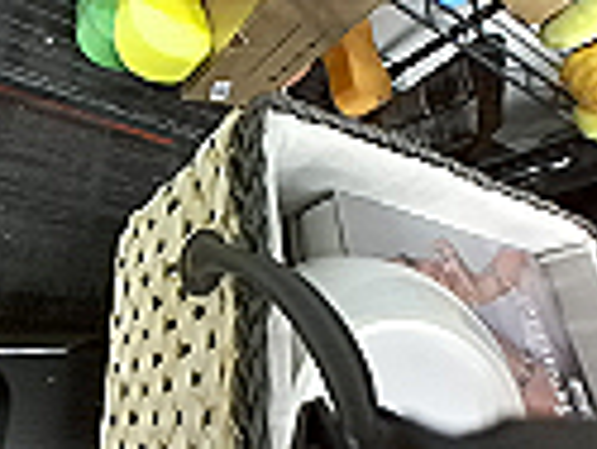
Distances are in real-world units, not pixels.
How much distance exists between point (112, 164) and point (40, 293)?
268 millimetres

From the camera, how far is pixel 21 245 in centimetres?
67.0

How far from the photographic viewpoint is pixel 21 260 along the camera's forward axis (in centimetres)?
66.6

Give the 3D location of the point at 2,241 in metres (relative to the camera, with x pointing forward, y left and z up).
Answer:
(0.654, 0.484, -0.027)

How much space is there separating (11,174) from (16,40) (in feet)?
0.835

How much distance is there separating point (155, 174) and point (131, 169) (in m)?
0.048

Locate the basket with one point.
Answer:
[174, 360]

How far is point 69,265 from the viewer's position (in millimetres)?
709

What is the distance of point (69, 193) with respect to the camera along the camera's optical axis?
0.730 meters

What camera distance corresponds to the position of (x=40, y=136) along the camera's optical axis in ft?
2.351

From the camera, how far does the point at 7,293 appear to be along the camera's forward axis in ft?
2.125

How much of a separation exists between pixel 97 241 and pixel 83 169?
5.31 inches

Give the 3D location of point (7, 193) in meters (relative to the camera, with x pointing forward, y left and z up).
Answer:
(0.670, 0.486, 0.053)

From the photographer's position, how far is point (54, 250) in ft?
2.295

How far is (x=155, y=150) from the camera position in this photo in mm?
852
